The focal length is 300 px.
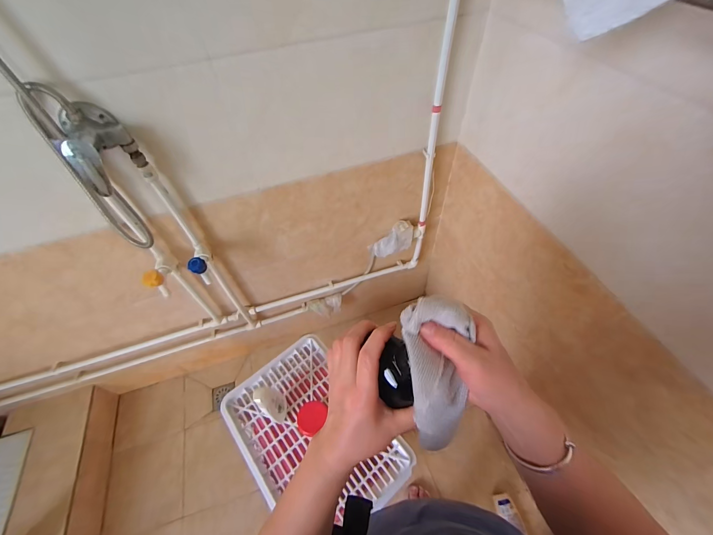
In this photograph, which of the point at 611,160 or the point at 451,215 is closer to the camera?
the point at 611,160

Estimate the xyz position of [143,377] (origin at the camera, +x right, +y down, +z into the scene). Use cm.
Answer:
(-100.4, 51.9, 143.3)

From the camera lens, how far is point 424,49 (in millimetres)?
689

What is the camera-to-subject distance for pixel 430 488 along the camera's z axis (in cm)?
114.6

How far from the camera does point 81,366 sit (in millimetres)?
1204

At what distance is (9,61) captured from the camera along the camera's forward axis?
47.5 cm

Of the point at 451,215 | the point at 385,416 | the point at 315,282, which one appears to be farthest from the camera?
the point at 315,282

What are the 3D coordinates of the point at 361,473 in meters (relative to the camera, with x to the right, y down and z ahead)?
(0.012, 0.527, 0.778)

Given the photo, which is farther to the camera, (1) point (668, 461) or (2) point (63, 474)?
(2) point (63, 474)

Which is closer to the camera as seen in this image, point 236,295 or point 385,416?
point 385,416

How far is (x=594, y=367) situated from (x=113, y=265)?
4.132 ft

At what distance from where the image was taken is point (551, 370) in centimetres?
79.9

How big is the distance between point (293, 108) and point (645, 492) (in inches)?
44.26

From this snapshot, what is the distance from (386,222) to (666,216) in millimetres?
742

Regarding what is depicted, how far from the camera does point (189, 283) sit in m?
0.98

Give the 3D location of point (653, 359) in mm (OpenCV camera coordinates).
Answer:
(520, 161, 533)

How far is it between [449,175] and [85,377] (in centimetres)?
162.9

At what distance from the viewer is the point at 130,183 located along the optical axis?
2.310ft

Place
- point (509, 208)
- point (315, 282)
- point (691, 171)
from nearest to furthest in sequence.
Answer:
point (691, 171), point (509, 208), point (315, 282)

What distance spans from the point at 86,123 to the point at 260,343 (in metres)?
1.11

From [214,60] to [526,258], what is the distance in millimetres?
820

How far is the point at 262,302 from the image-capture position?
1205 mm

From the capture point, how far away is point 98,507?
3.887ft
